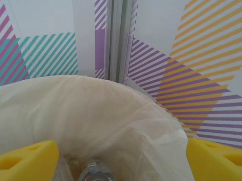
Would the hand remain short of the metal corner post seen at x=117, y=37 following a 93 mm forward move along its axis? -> yes
